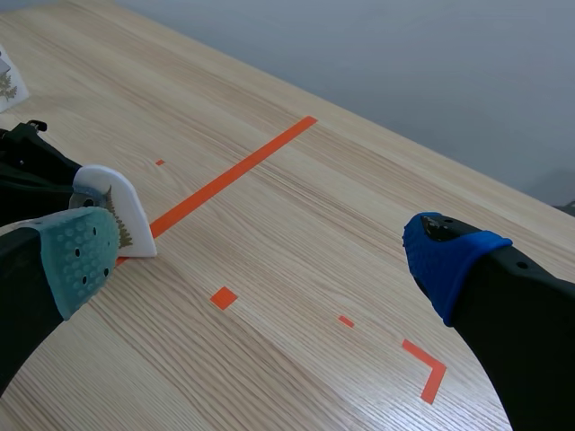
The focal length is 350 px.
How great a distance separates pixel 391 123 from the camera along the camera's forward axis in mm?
1163

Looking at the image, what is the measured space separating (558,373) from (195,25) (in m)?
1.032

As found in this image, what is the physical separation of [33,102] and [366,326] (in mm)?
559

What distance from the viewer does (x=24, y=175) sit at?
27.2cm

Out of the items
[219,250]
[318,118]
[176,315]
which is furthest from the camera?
[318,118]

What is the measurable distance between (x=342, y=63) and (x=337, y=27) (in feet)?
0.338

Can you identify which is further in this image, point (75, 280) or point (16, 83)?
point (16, 83)

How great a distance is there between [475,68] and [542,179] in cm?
65.0

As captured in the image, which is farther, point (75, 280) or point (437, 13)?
point (437, 13)

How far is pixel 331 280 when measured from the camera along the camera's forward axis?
369 millimetres

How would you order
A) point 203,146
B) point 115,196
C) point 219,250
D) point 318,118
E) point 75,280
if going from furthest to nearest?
point 318,118 → point 203,146 → point 219,250 → point 115,196 → point 75,280

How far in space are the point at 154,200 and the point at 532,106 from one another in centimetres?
122.3

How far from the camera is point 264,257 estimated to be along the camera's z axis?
1.242 feet

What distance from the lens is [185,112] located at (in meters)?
0.537

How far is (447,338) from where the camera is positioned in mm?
340

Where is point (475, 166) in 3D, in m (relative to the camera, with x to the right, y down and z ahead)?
(0.691, -0.179, 1.323)

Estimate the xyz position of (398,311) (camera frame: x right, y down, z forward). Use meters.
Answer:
(0.106, 0.099, 0.354)

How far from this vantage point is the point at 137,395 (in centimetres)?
27.7

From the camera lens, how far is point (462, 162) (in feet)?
4.279

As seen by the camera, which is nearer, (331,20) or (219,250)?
(219,250)

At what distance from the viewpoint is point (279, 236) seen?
0.400 metres

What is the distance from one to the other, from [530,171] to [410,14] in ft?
2.765

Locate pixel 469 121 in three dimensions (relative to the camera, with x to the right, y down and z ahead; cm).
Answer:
(58.8, -30.8, 116.5)
